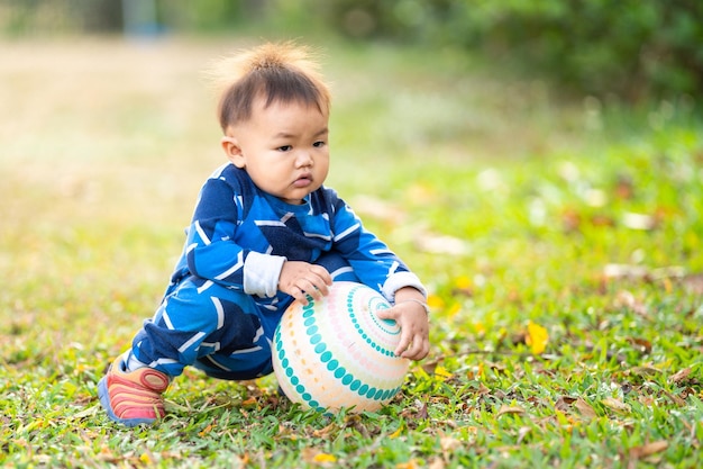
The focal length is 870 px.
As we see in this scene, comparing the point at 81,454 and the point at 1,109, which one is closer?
the point at 81,454

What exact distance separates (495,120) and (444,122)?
1.88 ft

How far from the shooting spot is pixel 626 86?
9.59 m

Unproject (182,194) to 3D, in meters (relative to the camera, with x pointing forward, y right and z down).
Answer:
(7.34, -1.43, -0.34)

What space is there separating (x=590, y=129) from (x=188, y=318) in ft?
21.6

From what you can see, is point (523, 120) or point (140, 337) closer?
point (140, 337)

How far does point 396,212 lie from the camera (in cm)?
662

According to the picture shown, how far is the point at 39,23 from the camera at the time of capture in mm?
17672

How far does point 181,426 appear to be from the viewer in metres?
2.90

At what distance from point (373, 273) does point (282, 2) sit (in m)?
14.9

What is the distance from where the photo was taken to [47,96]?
1134 cm

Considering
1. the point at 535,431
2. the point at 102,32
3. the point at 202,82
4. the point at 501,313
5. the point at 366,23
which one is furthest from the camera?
the point at 102,32

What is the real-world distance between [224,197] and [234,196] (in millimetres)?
39

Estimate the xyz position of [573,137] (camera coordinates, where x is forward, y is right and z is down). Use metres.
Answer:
(8.64, 2.21, -0.96)

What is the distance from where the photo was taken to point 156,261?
5.34m

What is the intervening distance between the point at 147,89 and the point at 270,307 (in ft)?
30.4

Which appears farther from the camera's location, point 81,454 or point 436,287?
point 436,287

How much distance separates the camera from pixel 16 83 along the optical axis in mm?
11781

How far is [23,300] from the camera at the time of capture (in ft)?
14.6

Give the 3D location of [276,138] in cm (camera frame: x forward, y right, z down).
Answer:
(291, -25, -32)

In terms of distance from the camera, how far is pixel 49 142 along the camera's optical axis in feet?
30.7

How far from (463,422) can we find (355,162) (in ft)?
19.6

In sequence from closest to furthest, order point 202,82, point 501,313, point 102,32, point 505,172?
point 501,313
point 505,172
point 202,82
point 102,32
